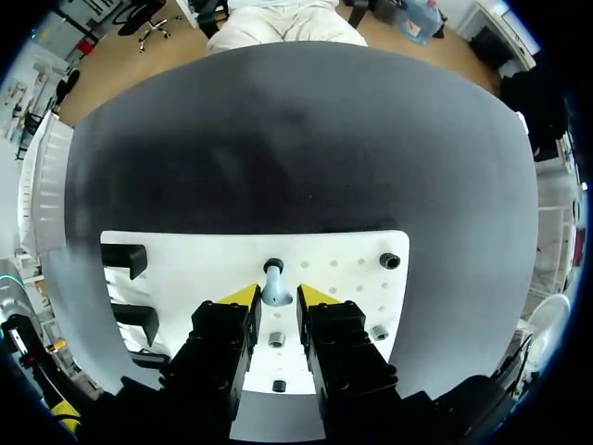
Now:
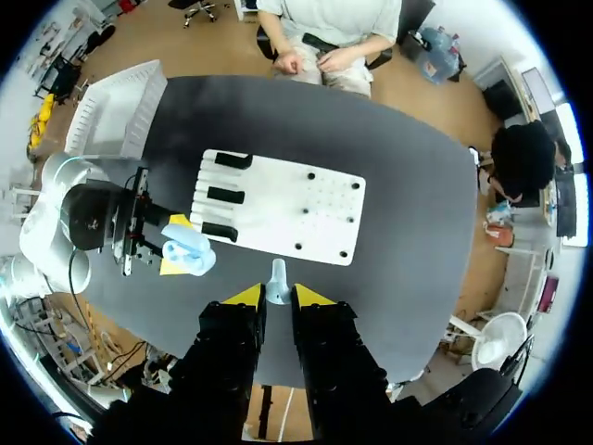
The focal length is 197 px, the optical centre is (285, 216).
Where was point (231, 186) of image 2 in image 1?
[139, 296]
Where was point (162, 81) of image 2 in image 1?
[63, 134]
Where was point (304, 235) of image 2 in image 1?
[287, 370]
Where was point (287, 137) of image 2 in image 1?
[207, 173]
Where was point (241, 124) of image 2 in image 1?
[133, 171]
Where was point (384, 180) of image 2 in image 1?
[441, 217]
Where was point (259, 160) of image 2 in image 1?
[165, 247]
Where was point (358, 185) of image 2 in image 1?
[394, 259]
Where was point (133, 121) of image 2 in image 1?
[39, 203]
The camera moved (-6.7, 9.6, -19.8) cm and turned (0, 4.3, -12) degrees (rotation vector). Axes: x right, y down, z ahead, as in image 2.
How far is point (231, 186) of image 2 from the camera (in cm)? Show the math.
Match in image 1: (139, 296)
Lens distortion: too large to triangulate
Estimated depth ≈ 32.7 cm
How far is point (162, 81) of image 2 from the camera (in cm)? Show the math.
Match in image 1: (63, 134)
Lens distortion: too large to triangulate
Estimated depth ≈ 31.2 cm
